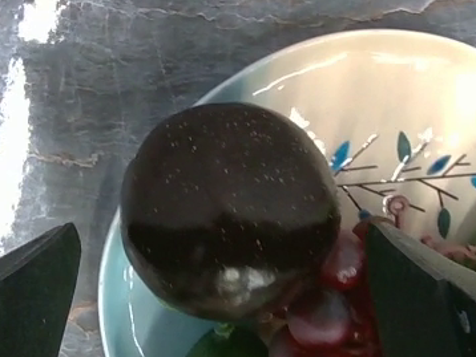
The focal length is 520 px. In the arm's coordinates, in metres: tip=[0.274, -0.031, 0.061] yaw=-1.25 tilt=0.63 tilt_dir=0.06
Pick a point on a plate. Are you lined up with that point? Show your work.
Plate: pixel (419, 104)
Spot straight below the gripper: (221, 236)
Error right in the picture: about 0.085 m
Error up in the picture: about 0.030 m
Picture right, in the arm's axes = (cos(yaw), sin(yaw)) = (cos(-1.25), sin(-1.25)) = (0.315, -0.949)
Picture up, in the arm's axes = (-sin(yaw), cos(yaw)) = (0.949, 0.315)
Move = error right * picture right + error up * picture up = 0.085 * (0.315, -0.949) + 0.030 * (0.949, 0.315) = (0.055, -0.071) m
Goal = tip + move = (0.274, -0.031) + (0.055, -0.071) = (0.329, -0.102) m
Length of the move = sqrt(0.055^2 + (-0.071)^2) = 0.090 m
Lined up (within 0.02 m)? 0.090 >= 0.02, so no
